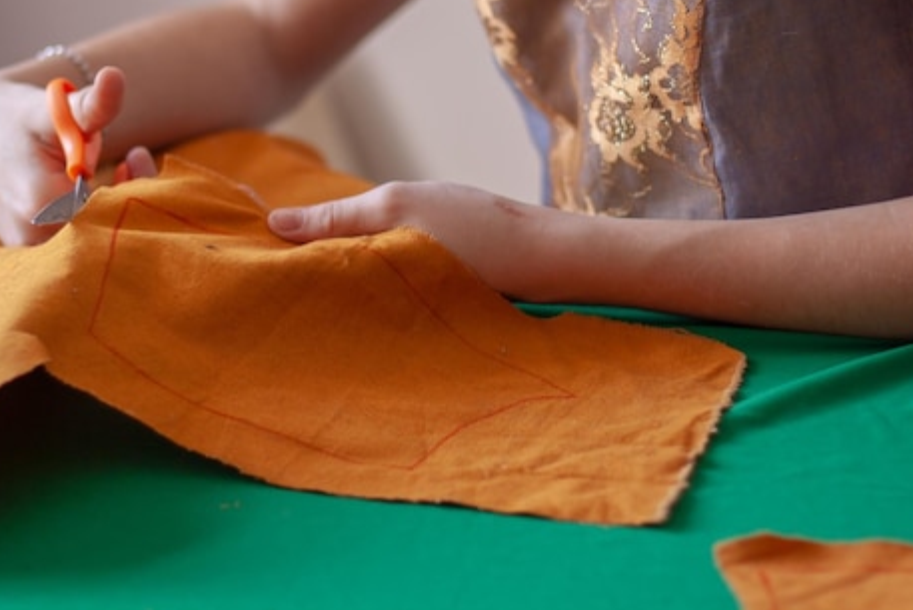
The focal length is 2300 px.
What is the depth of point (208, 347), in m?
1.256
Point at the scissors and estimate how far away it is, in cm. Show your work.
Location: (70, 157)
Opposite edges: (62, 79), (66, 221)
Apparent size = sqrt((66 - 62)^2 + (221 - 79)^2) = 142 px
Real size ≈ 9.0 cm
Depth = focal length * real size / apparent size = 2300 * 9.0 / 142 = 145.8 cm
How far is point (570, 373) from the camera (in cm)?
129.0
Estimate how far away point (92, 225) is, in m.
1.285
